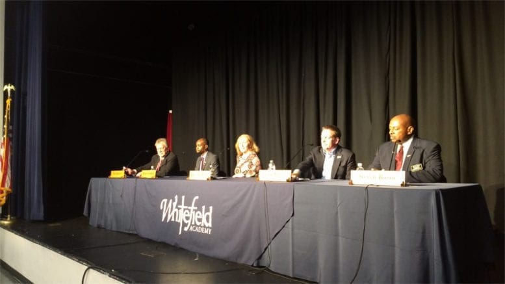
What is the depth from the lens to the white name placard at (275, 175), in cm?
216.6
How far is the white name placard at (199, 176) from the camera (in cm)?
265.2
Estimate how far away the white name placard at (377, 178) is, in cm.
167.2
